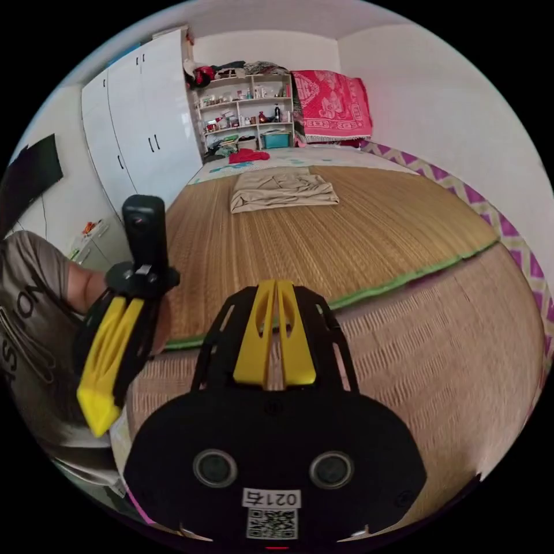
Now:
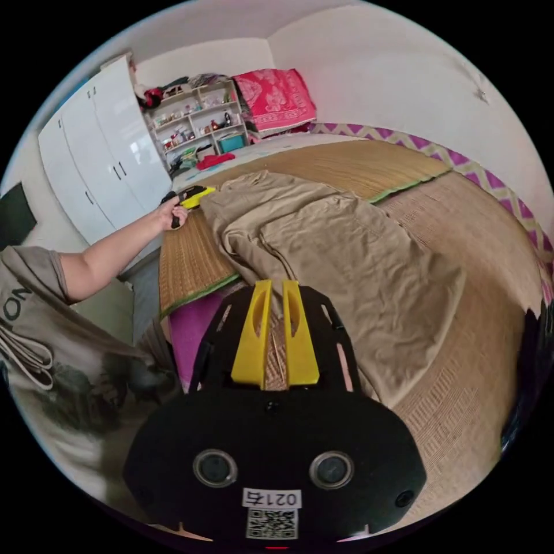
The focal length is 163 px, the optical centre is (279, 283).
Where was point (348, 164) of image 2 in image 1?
[389, 202]
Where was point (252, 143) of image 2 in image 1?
[296, 145]
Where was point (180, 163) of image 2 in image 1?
[217, 148]
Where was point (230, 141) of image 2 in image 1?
[275, 138]
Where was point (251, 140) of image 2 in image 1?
[296, 142]
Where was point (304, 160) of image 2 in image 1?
[338, 182]
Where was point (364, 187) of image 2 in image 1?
[399, 250]
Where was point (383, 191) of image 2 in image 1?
[423, 263]
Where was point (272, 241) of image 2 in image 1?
hidden
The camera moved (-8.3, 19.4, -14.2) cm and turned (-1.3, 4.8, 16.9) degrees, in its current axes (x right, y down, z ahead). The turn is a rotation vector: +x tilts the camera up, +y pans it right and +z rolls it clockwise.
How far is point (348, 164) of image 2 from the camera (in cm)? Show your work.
In image 1: (389, 202)
Lens distortion: too large to triangulate
Depth ≈ 73.9 cm
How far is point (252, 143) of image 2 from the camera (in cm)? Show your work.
In image 1: (296, 145)
Lens distortion: too large to triangulate
Depth ≈ 197.7 cm
